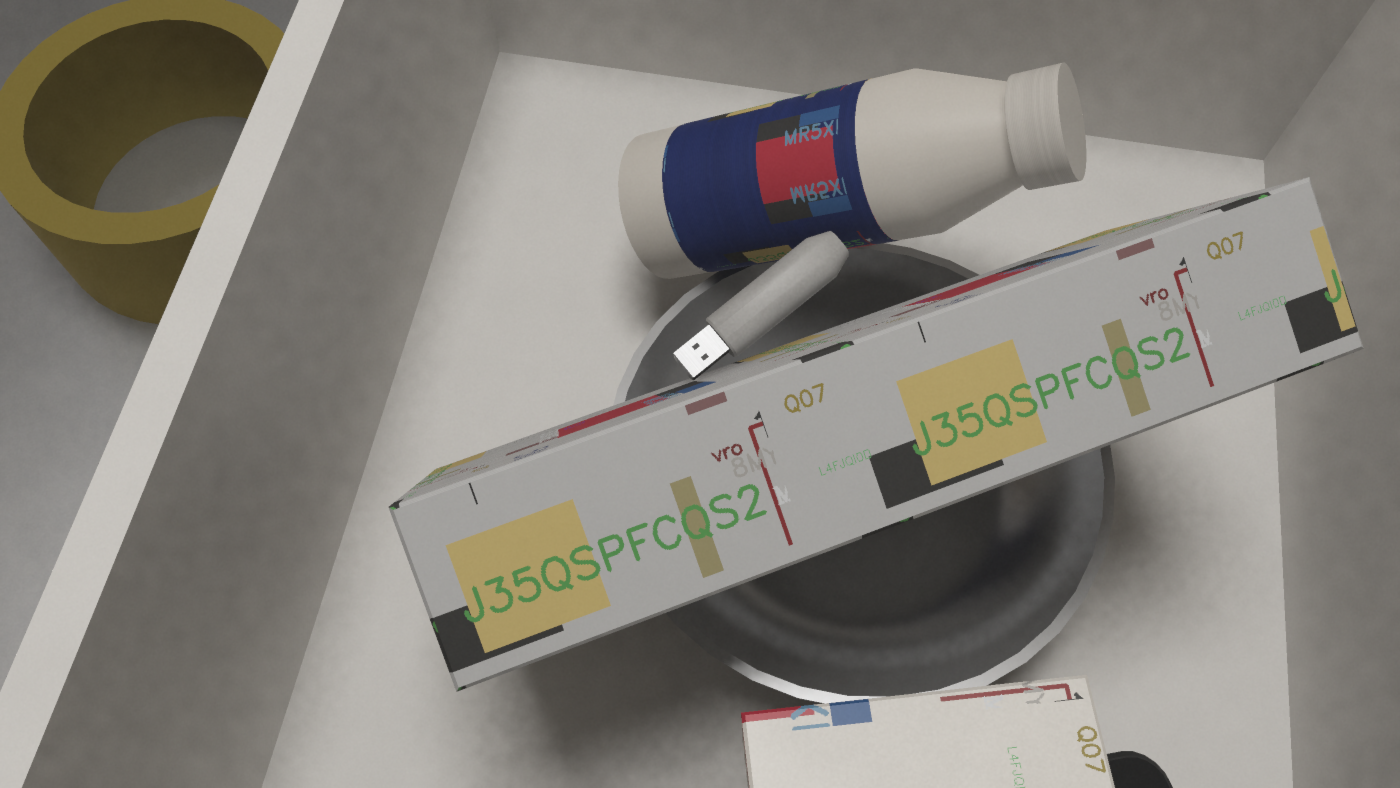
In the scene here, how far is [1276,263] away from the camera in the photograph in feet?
0.805

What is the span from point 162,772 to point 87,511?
0.223ft

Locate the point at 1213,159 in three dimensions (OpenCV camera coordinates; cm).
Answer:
(18.2, -8.3, 42.4)

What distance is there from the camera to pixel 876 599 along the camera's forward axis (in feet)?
1.139

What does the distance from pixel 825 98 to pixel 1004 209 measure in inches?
4.64

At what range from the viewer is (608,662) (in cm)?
34.2

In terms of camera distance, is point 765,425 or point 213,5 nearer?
point 765,425

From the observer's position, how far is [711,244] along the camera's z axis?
34.0 centimetres

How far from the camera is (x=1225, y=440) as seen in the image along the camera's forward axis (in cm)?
37.6

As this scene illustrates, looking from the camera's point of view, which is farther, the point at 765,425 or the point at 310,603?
the point at 310,603

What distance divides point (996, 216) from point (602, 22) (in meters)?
0.153

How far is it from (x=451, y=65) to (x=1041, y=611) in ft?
0.816

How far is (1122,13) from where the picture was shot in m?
0.377

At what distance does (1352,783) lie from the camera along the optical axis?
29.8 cm

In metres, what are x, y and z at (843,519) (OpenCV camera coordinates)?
(0.028, 0.025, 0.235)

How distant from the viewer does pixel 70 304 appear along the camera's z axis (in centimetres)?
39.6

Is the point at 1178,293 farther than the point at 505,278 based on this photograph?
No

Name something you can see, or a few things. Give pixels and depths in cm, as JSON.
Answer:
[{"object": "bottle", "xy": [846, 166], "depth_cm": 31.2}]
